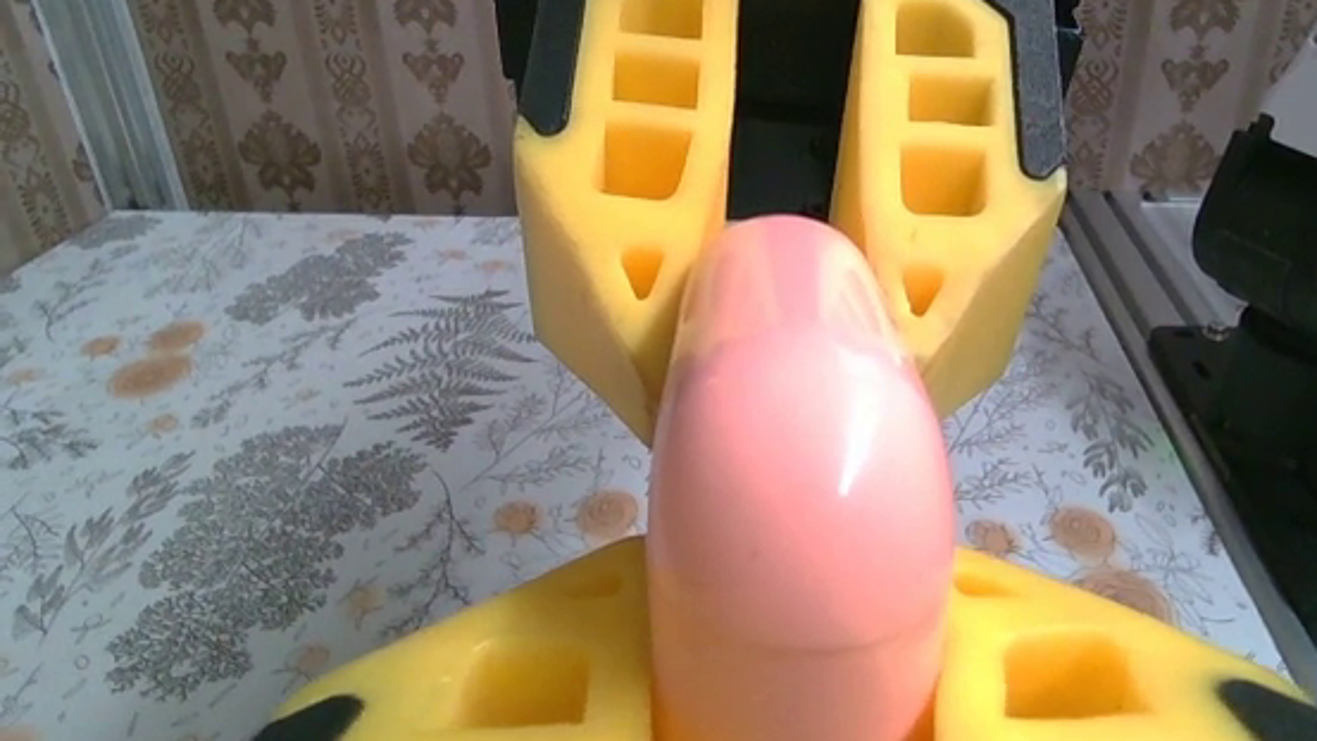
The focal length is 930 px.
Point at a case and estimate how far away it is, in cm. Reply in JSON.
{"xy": [799, 461], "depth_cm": 5.7}
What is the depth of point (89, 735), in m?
0.307
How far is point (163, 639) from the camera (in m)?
0.343
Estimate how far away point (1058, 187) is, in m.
0.111
